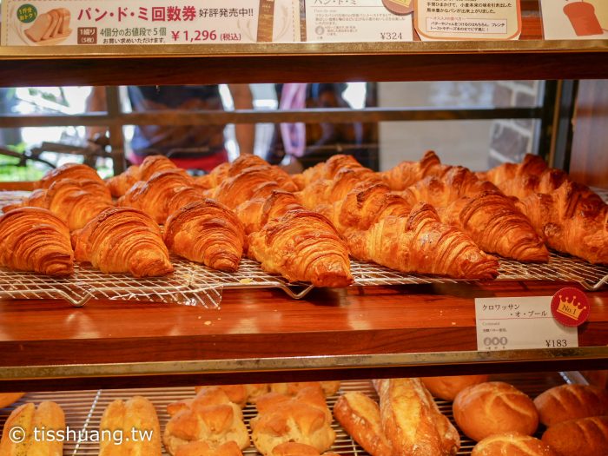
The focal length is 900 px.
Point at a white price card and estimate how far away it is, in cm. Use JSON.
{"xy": [520, 325], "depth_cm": 73.5}
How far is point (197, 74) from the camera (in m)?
0.825
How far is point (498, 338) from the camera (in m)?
0.732
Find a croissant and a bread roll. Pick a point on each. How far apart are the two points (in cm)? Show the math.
Croissant: at (421, 247), depth ≈ 78.9 cm
Bread roll: at (512, 446), depth ≈ 85.7 cm
Gap across the image ≈ 21.3 cm
Depth gap = 85.7 − 78.9 = 6.8 cm
Straight-line distance = √(gap across the image² + depth gap²) = √(21.3² + 6.8²) = 22.4 cm
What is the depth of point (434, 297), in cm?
78.1
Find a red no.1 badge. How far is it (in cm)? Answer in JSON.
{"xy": [570, 307], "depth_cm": 73.1}
